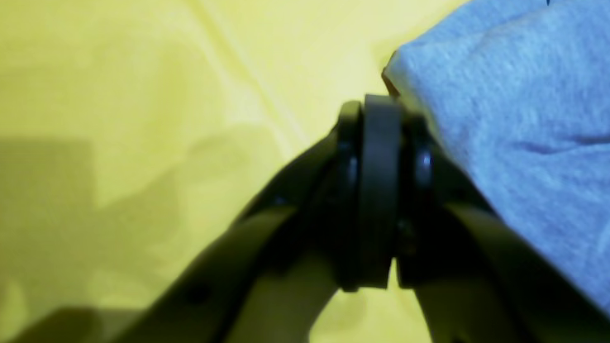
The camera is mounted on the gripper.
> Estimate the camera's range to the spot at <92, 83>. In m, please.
About 0.175 meters.
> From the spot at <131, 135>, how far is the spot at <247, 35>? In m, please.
About 0.064 meters.
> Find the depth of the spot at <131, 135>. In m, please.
About 0.175 meters.
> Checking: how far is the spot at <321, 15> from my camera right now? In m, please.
About 0.213 meters.
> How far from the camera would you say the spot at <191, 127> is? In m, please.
About 0.181 meters.
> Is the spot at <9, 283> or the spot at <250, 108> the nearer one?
The spot at <9, 283>.
